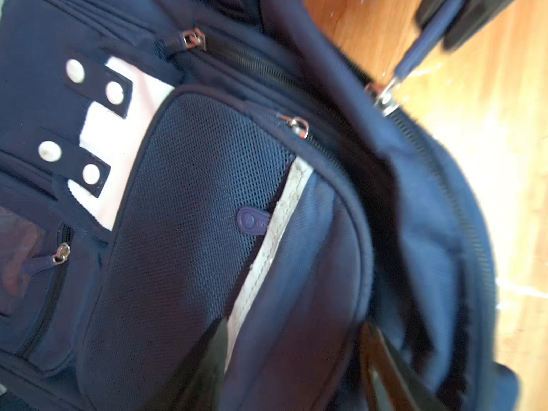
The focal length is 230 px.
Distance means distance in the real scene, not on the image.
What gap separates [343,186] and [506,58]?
0.648 feet

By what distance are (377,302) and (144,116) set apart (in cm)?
16.9

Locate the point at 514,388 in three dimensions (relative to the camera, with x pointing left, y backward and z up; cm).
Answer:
(-11.0, -9.9, -7.8)

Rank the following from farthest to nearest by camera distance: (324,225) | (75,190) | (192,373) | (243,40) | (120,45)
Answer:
(75,190) → (120,45) → (243,40) → (324,225) → (192,373)

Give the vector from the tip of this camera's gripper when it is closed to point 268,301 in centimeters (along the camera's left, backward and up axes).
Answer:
(0.9, -1.4, 0.6)

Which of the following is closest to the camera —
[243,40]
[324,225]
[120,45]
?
[324,225]

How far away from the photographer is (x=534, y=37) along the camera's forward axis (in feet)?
0.521

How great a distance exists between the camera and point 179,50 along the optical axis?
14.2 centimetres

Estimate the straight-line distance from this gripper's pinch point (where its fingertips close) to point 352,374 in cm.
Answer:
3.5

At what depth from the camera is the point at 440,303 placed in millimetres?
77

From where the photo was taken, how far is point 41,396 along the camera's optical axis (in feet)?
0.653

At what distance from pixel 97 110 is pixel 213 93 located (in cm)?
10.3

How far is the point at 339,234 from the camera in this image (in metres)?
0.094

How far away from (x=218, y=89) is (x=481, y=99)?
0.200 m

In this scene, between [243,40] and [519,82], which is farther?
[519,82]

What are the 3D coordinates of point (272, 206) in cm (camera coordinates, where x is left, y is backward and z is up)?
(0.0, -10.9, 0.0)

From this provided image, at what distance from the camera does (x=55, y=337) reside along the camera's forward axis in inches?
7.95

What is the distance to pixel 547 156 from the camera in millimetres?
157

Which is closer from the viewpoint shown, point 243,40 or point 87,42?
point 243,40

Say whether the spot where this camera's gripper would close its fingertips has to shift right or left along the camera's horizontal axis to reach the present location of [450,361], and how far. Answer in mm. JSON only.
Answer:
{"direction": "right", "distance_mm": 57}

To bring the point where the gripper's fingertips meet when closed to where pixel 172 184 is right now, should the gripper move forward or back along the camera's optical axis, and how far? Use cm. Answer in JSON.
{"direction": "forward", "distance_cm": 4.0}

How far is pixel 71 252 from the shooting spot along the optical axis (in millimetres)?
194

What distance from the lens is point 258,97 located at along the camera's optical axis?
119 mm

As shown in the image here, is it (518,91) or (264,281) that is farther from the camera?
(518,91)

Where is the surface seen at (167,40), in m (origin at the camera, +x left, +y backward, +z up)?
(0.065, -0.145, 0.095)

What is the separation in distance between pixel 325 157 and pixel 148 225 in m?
0.111

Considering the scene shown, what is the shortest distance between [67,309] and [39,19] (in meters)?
0.205
